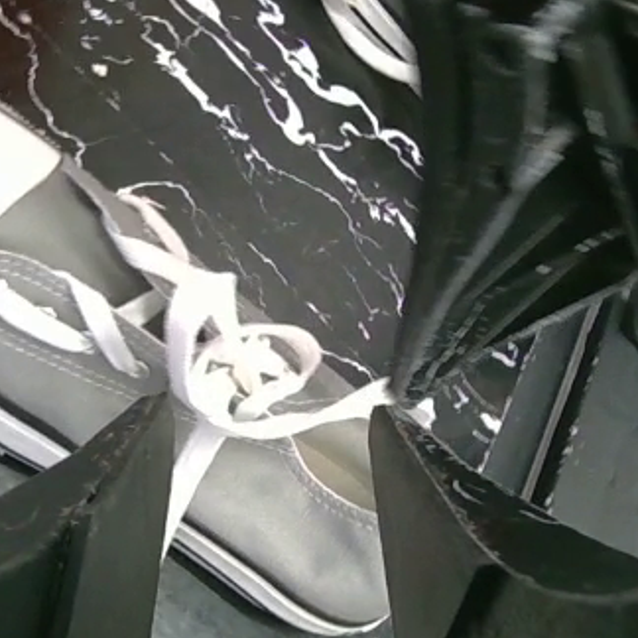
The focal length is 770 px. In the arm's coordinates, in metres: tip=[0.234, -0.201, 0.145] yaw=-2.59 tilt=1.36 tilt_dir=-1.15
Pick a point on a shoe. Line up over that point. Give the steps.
Shoe: pixel (14, 284)
Going straight down, the gripper lands at: (57, 534)
Offset right in the image ≈ -0.037 m
Offset up in the image ≈ 0.062 m
Image right, in the arm's axes = (cos(yaw), sin(yaw)) = (cos(-2.59), sin(-2.59)) = (-0.852, -0.524)
Image up, in the arm's axes = (-sin(yaw), cos(yaw)) = (0.524, -0.852)
Move = offset right · image right + offset up · image up = -0.037 · (-0.852, -0.524) + 0.062 · (0.524, -0.852) = (0.064, -0.033) m
New position = tip + move = (0.234, -0.201) + (0.064, -0.033) = (0.298, -0.234) m
Length of the move = √(0.064² + (-0.033)²) = 0.072 m
Lined up before moving (within 0.02 m)? 0.072 ≥ 0.02, so no
